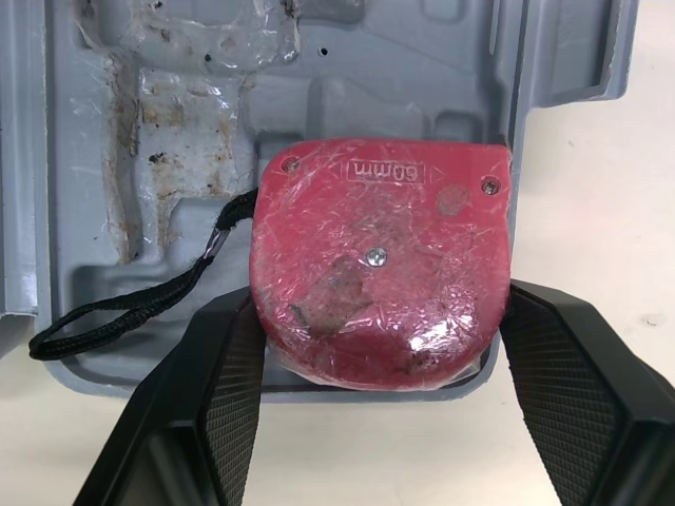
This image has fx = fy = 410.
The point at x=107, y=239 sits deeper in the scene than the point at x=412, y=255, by 0.022 meters.
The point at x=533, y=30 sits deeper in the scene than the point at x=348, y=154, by 0.026 meters.
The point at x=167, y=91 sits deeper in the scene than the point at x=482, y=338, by 0.023 meters.
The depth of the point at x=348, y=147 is 0.093 meters.
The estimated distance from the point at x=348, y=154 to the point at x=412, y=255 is 0.026 meters.
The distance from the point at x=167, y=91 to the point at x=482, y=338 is 0.100 meters.
